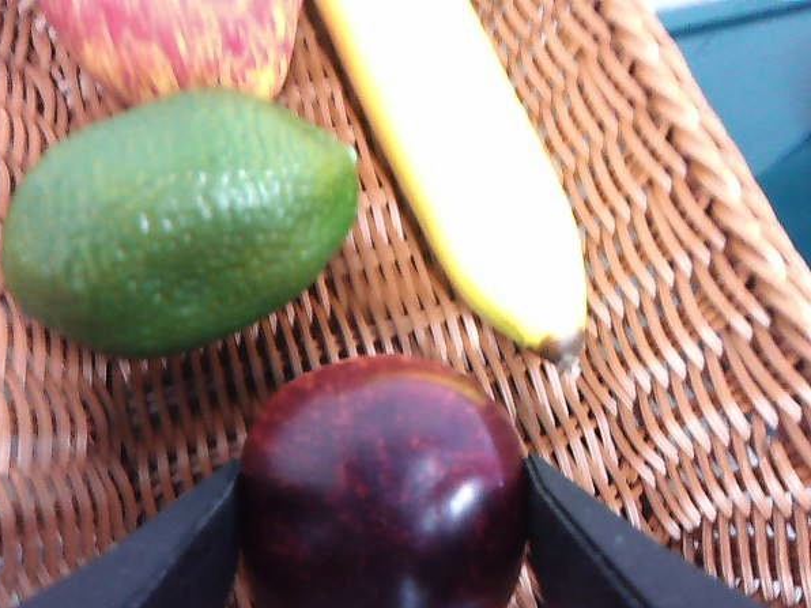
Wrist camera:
Q: tcp to the wicker basket seen at <704, 339> along the approach axis, how far
A: 3.5 cm
Q: How should the TCP move, along its own three axes, to reach the green fruit seen at <178, 219>?
A: 4.6 cm left, 4.6 cm up and 2.8 cm forward
Q: What is the vertical displacement of the wicker basket seen at <704, 339> from the gripper axis in the gripper frame?
A: 1.5 cm up
